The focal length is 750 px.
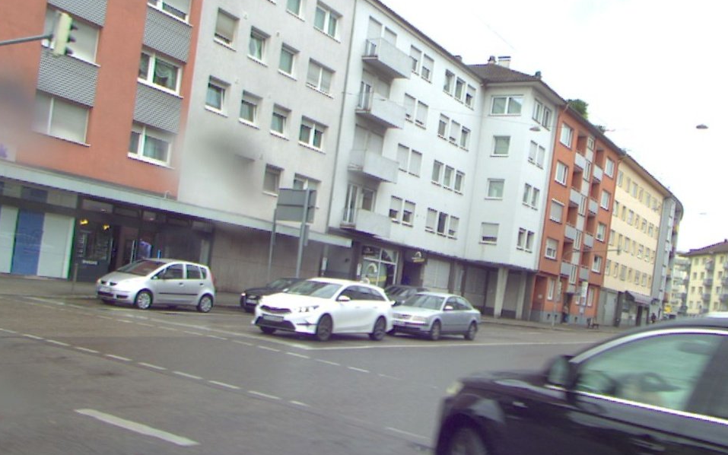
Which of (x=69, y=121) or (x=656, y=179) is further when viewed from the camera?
(x=656, y=179)

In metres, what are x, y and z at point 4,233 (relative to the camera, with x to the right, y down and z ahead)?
(-11.95, 0.24, 25.39)

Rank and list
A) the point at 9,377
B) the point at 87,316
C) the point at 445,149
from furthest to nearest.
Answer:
1. the point at 445,149
2. the point at 87,316
3. the point at 9,377

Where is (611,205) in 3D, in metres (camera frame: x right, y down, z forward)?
(22.72, -1.90, 68.79)

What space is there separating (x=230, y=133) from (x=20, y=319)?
19.5 m

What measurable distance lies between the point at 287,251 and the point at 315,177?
402 centimetres

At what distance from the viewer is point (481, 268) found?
55.8 meters

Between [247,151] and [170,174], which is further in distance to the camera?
[247,151]

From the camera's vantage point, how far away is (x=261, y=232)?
3551 cm

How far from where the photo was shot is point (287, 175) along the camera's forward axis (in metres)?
36.7

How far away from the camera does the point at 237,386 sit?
973 centimetres

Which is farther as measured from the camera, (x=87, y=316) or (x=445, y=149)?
(x=445, y=149)

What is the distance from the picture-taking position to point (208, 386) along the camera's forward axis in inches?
374

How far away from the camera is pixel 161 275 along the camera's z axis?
75.5 ft

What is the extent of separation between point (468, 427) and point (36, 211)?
79.7 ft

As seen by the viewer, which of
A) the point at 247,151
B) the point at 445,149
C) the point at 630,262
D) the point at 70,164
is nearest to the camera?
the point at 70,164

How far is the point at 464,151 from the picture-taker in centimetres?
5192

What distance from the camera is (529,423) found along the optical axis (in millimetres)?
4696

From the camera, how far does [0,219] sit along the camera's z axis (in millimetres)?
25262

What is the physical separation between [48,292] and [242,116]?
13651mm

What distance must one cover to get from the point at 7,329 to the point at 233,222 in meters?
19.1

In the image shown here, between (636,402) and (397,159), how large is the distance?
41372 mm

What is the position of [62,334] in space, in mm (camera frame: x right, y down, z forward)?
(-5127, 1757, 12819)
